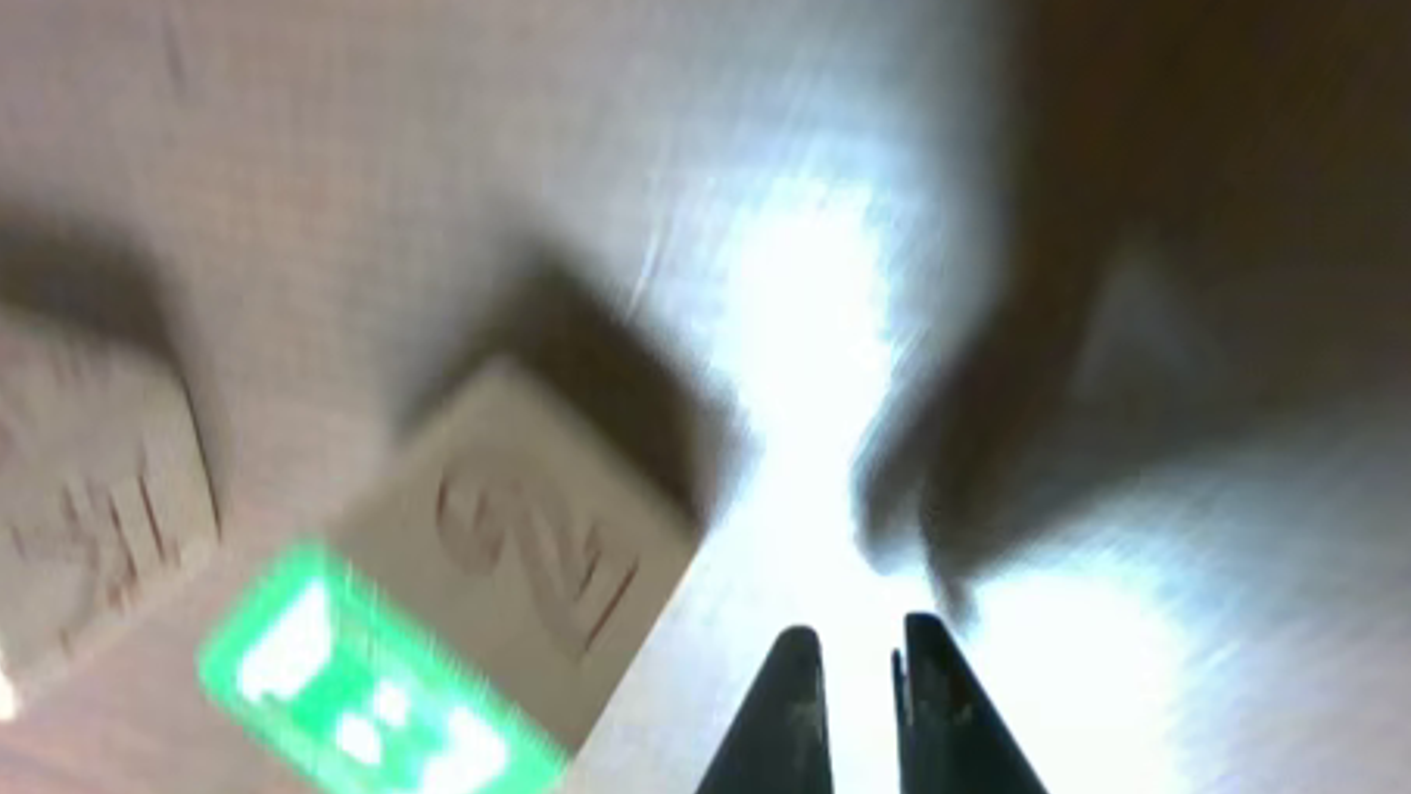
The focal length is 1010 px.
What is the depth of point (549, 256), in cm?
10.0
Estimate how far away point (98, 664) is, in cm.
16.4
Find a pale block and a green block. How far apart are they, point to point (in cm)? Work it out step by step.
Pale block: pixel (26, 493), depth: about 10.8 cm
Green block: pixel (325, 667), depth: about 9.4 cm
Gap across the image: about 4.2 cm
Depth gap = 10.8 - 9.4 = 1.4 cm
Total distance = sqrt(gap across the image^2 + depth gap^2) = sqrt(4.2^2 + 1.4^2) = 4.4 cm
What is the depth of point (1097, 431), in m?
0.091
